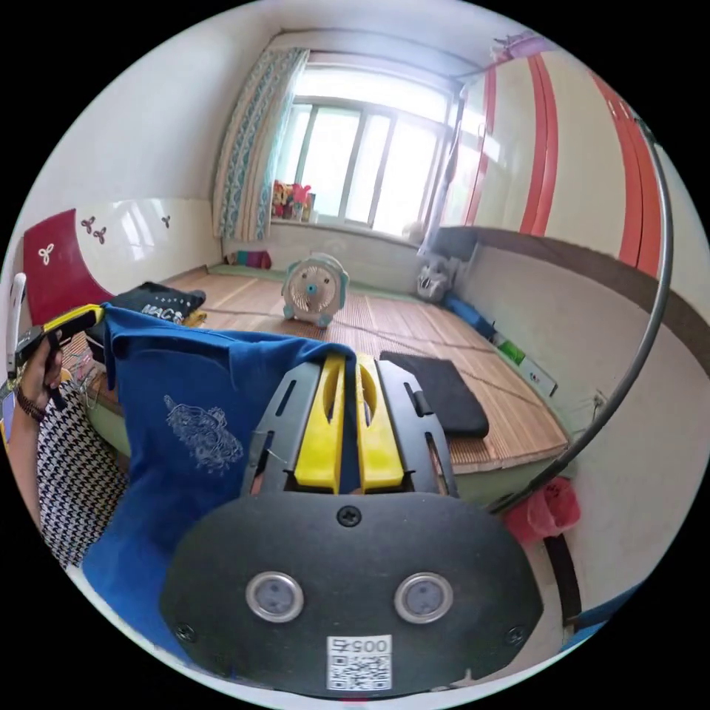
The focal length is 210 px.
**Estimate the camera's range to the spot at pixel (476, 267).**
The estimated depth of the spot at pixel (476, 267) from the camera is 176.9 cm.

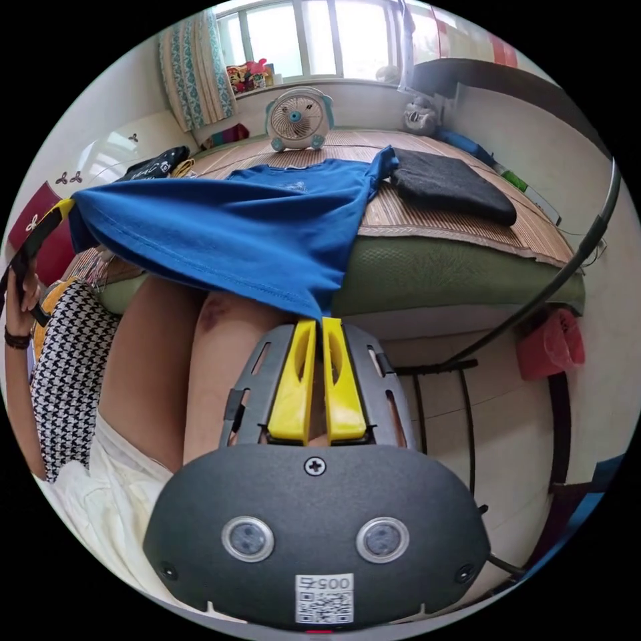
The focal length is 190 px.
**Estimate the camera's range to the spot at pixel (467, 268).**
The estimated depth of the spot at pixel (467, 268) from the camera is 34.8 cm.

